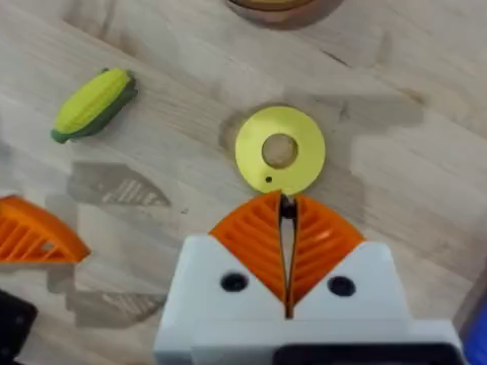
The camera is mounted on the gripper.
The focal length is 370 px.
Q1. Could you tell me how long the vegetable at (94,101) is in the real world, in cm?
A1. approximately 9.5 centimetres

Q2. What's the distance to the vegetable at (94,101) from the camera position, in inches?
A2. approximately 13.3 inches

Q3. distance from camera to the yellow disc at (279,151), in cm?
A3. approximately 37.4 centimetres

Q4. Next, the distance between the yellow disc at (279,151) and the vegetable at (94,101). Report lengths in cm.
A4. approximately 17.7 centimetres

